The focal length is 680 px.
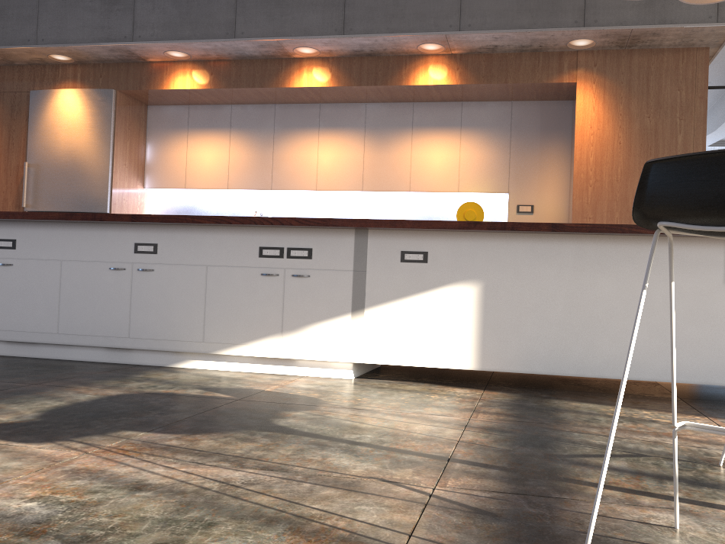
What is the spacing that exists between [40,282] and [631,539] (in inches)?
164

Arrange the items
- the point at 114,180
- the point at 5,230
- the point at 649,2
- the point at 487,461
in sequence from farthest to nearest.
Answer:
1. the point at 114,180
2. the point at 649,2
3. the point at 5,230
4. the point at 487,461

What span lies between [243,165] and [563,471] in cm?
569

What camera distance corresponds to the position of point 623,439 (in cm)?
260

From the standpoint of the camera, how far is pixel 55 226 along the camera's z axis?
4.59 m

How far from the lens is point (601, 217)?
18.8 feet

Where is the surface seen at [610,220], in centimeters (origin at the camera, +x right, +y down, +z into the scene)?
(214, -44, 571)

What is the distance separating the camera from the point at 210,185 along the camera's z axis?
7.25m

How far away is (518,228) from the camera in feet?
12.2

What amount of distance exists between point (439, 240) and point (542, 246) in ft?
1.95

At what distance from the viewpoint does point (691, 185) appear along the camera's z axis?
1230 millimetres

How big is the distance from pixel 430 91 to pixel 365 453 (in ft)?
15.6

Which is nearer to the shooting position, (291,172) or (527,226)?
(527,226)

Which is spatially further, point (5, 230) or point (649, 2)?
point (649, 2)

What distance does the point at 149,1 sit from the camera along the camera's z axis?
6324 millimetres

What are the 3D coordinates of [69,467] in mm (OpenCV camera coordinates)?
(-847, 566, 2002)

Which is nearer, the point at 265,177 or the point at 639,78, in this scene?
the point at 639,78

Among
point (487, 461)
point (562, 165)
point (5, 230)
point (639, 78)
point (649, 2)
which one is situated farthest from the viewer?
point (562, 165)

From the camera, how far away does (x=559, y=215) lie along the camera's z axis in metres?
6.36

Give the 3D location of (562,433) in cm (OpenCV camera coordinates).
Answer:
(81, 65, 268)

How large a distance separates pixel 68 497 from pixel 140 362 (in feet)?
9.29

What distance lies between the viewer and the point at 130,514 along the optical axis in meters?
1.61

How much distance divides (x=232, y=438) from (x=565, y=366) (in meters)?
2.09
